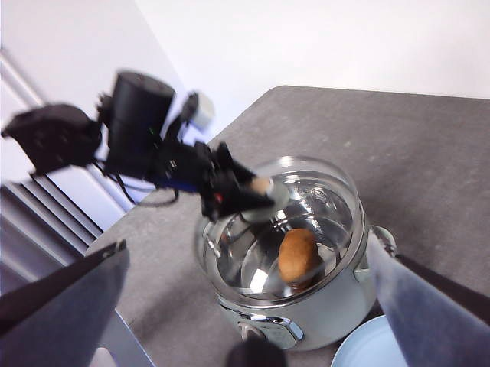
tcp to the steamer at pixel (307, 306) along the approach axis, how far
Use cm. 20.7 centimeters
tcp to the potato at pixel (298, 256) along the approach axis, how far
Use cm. 28.8 centimeters
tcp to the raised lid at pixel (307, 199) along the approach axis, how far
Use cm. 39.1 centimeters
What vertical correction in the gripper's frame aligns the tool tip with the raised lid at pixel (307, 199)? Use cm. down 15.3 centimeters
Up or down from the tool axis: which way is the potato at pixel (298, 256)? down
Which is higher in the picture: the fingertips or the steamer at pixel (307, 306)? the fingertips
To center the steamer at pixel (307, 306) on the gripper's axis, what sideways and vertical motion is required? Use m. right 0.066 meters, down 0.209 meters
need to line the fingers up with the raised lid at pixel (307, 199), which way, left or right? right
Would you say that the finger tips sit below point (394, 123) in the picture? yes
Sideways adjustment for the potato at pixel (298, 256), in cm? right 6.6 centimeters
